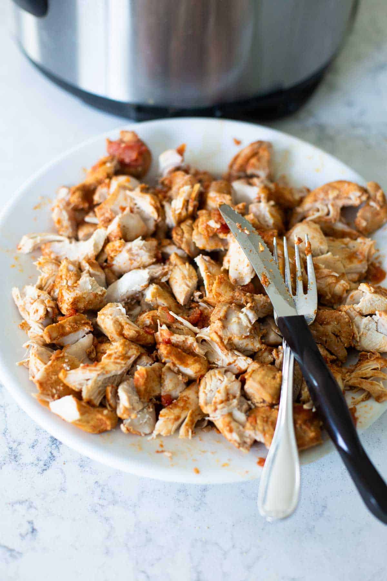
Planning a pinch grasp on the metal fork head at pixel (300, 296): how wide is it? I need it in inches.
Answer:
0.8 inches.
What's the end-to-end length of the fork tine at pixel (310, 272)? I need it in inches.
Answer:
1.8 inches.
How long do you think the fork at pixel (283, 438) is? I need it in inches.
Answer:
6.5 inches.
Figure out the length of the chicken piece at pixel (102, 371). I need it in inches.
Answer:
1.9 inches.
